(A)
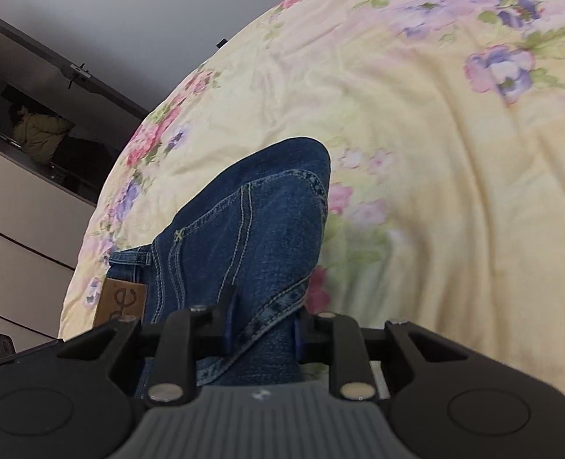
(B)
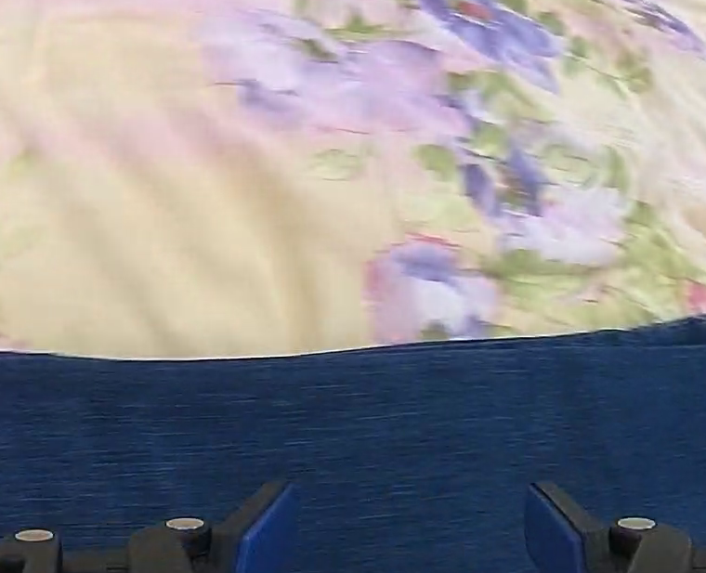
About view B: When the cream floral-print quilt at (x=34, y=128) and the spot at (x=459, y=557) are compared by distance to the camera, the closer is the spot at (x=459, y=557).
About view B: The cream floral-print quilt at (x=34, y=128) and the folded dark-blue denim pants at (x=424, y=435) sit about 21 centimeters from each other.
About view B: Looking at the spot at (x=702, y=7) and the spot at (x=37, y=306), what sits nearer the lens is the spot at (x=37, y=306).
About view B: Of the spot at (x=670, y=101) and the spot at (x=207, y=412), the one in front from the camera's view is the spot at (x=207, y=412).
